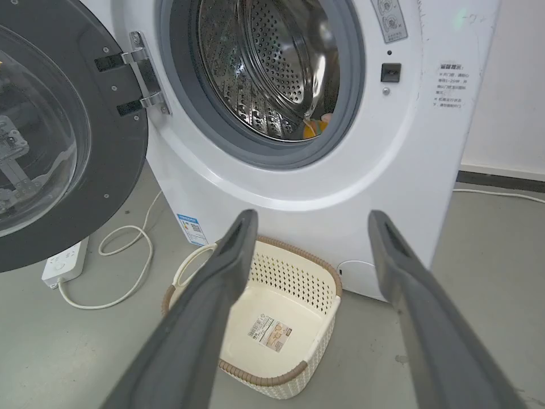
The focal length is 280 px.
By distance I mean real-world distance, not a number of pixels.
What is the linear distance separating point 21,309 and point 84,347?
27.4 cm

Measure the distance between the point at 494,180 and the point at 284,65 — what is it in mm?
726

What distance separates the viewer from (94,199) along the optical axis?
0.526 metres

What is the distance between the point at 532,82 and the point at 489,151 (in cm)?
20.9

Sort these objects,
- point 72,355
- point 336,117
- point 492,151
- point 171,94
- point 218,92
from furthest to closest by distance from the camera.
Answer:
point 492,151 → point 72,355 → point 218,92 → point 171,94 → point 336,117

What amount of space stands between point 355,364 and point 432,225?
311 mm

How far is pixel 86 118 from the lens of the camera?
46.3 cm

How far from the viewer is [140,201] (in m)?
1.100

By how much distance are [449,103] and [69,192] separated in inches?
22.88

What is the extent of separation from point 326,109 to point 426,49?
0.513m

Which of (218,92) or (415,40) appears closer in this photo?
(415,40)

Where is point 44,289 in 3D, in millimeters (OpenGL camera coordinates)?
(-631, -235, -820)

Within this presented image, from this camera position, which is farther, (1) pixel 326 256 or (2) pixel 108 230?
(2) pixel 108 230

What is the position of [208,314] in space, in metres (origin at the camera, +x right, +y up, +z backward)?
(-0.016, -0.027, -0.070)

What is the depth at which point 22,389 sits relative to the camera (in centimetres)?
59.7

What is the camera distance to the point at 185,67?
494mm

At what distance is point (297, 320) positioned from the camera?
600mm

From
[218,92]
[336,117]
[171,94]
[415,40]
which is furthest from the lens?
[218,92]

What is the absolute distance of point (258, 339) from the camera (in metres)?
0.580

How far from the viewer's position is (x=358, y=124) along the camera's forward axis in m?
0.377

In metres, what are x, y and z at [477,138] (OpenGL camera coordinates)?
(0.602, 0.196, -0.748)

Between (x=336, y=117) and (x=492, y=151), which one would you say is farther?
(x=492, y=151)

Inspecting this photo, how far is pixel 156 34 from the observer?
45.5 centimetres
